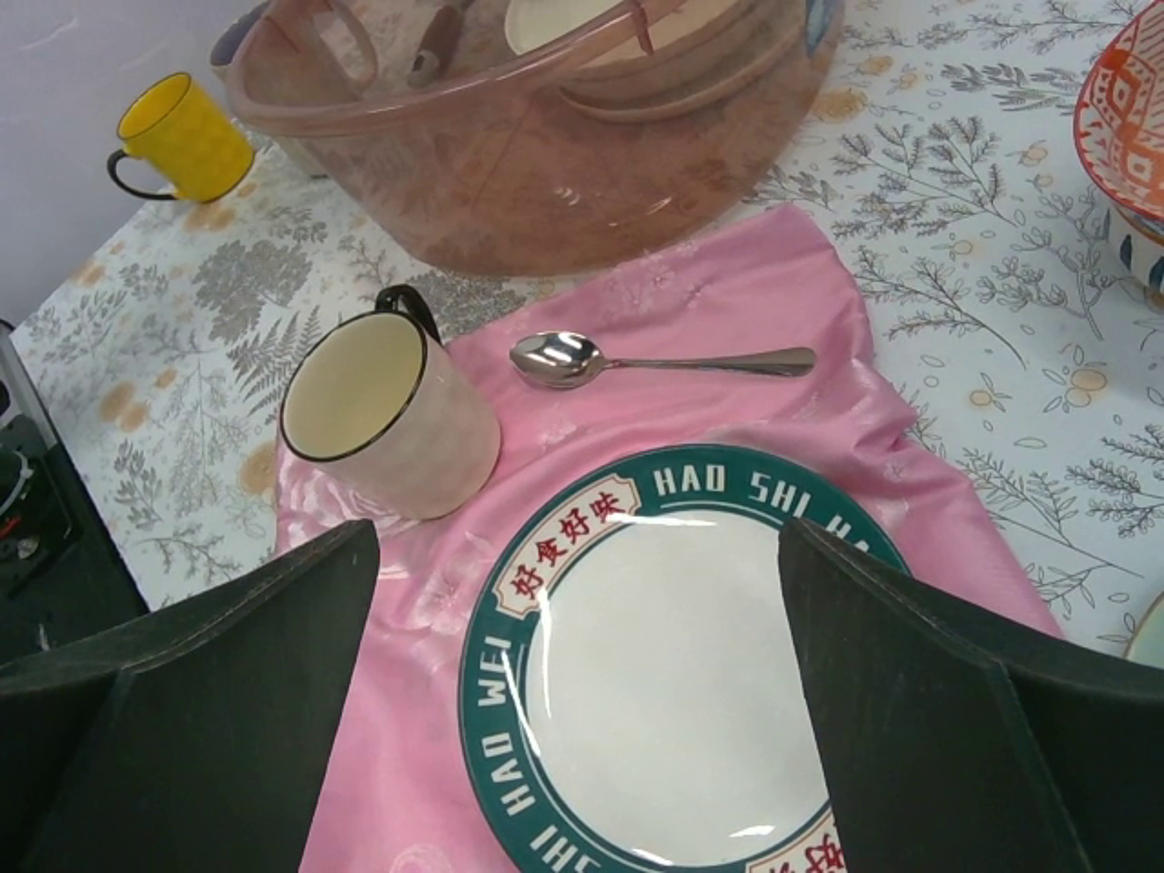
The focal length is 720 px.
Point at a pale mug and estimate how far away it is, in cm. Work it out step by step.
Position in the image: (377, 410)
Endpoints: (325, 335), (460, 505)
Size in the image = sqrt((460 - 325)**2 + (505 - 335)**2) = 217 px
Physical size ~ 11.5 cm
Distance from the camera = focal length * physical size / size in the image = 720 * 11.5 / 217 = 38.2 cm
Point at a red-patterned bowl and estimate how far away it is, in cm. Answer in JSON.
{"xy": [1121, 100], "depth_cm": 26.5}
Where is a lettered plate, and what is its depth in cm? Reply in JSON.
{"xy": [637, 728], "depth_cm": 30.0}
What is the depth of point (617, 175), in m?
0.375
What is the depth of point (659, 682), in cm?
30.6
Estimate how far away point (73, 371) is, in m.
0.649
